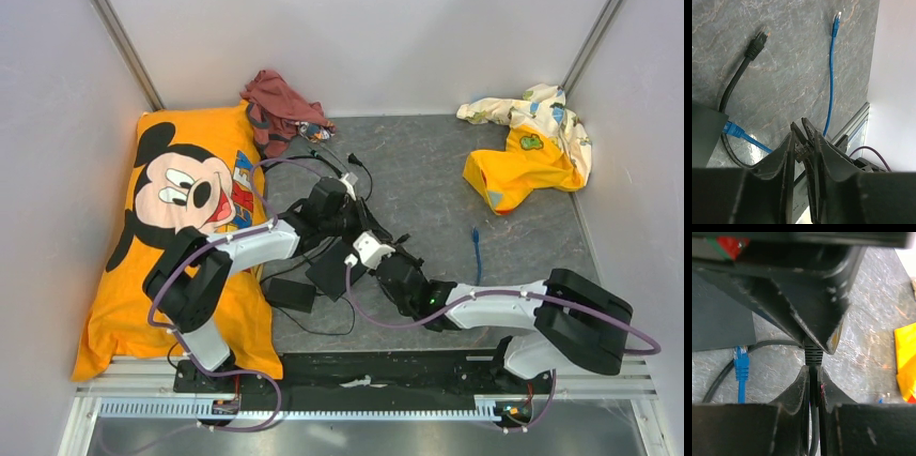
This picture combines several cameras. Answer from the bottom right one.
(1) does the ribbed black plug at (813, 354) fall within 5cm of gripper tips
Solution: yep
